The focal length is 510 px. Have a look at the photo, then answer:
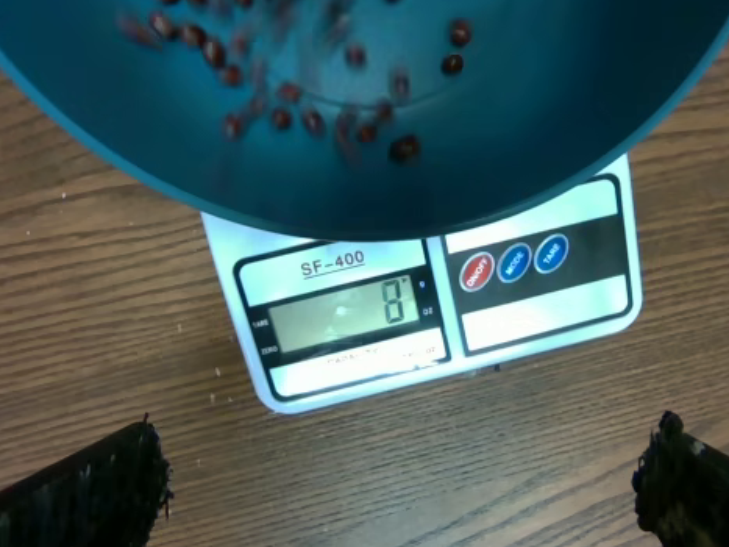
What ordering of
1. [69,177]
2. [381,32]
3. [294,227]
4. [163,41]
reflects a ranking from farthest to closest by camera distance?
[69,177], [381,32], [163,41], [294,227]

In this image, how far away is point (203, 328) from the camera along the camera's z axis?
0.21 meters

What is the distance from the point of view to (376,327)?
18.8 cm

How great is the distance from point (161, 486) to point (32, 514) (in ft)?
0.11

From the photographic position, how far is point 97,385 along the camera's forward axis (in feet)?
0.69

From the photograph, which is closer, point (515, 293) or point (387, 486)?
point (515, 293)

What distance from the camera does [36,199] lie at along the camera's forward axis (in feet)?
0.66

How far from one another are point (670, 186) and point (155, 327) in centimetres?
21.5

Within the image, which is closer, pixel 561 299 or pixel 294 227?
pixel 294 227

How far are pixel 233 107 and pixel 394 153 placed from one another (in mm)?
52

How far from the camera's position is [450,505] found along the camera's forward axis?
0.696ft

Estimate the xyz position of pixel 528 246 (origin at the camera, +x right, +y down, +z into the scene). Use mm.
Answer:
(61, -10, 183)

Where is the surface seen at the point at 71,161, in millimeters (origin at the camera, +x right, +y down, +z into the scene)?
(-109, -42, 201)

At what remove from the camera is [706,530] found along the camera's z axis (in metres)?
0.07

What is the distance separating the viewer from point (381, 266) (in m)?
0.18

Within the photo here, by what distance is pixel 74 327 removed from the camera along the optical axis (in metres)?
0.21

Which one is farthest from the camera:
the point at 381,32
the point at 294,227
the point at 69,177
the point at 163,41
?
the point at 69,177

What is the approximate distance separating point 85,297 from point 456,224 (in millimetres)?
164

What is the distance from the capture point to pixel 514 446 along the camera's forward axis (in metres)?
0.21

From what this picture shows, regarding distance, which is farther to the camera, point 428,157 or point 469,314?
point 469,314

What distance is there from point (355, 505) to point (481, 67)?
17.8 cm

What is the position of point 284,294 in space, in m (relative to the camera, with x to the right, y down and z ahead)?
(-0.028, 0.008, 0.185)
